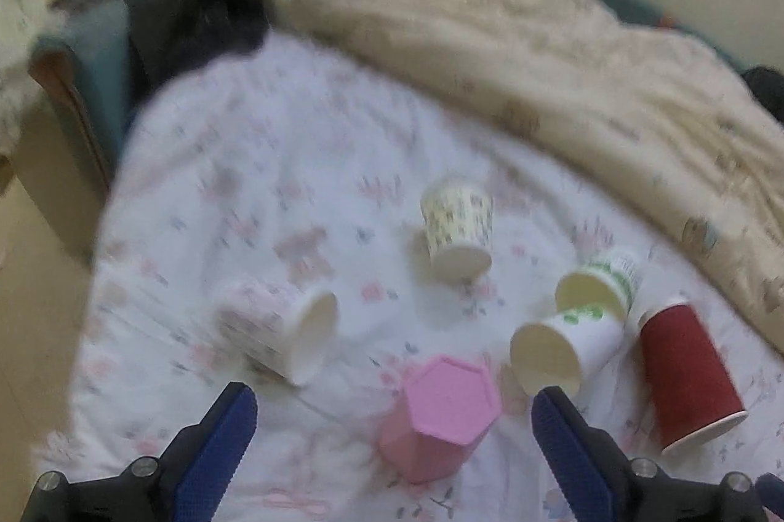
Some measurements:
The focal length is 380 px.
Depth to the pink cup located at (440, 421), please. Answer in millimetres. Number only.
181
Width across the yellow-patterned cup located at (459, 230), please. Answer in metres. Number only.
0.061
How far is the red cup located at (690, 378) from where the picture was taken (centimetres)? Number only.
23.4
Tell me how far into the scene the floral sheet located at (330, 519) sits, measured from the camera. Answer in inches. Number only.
8.5
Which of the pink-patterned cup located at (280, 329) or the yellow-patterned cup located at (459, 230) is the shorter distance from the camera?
pink-patterned cup
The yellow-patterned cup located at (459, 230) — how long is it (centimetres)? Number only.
9.6
